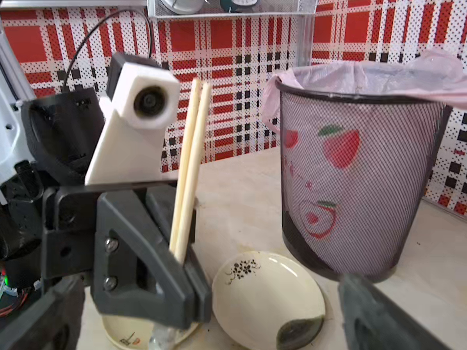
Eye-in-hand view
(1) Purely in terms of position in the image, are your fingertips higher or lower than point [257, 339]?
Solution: Higher.
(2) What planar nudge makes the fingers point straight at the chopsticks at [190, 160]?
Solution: 9 mm left; 32 mm up.
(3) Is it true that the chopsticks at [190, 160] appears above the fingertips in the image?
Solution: Yes.
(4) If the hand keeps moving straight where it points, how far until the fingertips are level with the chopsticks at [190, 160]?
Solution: 37 mm.
